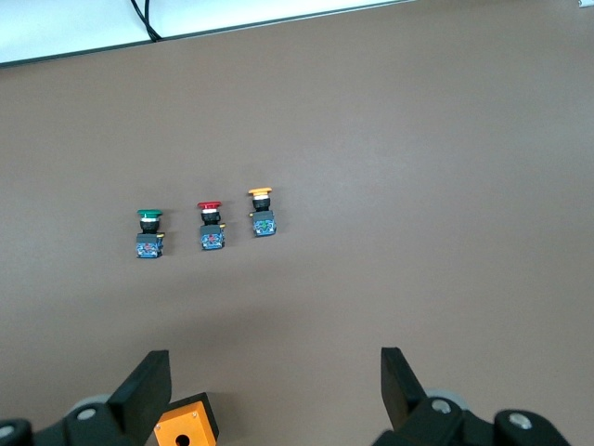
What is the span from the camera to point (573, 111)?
24.50 inches

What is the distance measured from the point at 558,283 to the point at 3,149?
0.977m

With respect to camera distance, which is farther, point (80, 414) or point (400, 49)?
point (400, 49)

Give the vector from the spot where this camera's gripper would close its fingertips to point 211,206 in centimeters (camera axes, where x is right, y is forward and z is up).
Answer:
(-13.1, 41.7, 8.8)

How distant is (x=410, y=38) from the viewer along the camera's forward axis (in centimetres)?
61.1

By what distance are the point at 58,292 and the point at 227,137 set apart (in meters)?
0.386

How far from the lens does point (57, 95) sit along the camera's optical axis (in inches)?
23.36

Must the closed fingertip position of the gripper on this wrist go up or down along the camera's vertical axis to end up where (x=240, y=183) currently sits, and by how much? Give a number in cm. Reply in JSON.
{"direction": "up", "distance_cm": 12.9}

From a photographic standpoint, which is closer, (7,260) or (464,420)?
(464,420)

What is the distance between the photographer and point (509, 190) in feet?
2.038

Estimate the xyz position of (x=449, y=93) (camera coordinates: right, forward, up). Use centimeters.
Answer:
(25.9, 61.5, 22.6)

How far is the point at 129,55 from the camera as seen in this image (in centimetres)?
59.6

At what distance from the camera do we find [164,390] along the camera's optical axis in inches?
5.65

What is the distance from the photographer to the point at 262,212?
0.585 m

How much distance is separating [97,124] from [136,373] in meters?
0.588

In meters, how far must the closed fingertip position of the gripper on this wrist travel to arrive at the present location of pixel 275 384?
0.499

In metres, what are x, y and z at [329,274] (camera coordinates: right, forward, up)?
(0.051, 0.614, -0.085)

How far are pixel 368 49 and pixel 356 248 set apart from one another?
1.114 ft

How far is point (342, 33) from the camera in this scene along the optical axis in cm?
60.7

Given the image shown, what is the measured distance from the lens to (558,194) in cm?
62.4

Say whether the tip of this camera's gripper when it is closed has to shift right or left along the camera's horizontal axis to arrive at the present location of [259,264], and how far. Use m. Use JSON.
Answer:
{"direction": "left", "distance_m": 0.057}

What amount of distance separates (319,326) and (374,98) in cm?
40.0

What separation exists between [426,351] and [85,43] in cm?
77.9

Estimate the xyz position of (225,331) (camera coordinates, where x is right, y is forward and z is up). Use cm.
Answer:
(-12.4, 60.9, -18.1)

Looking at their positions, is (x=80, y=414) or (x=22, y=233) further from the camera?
(x=22, y=233)
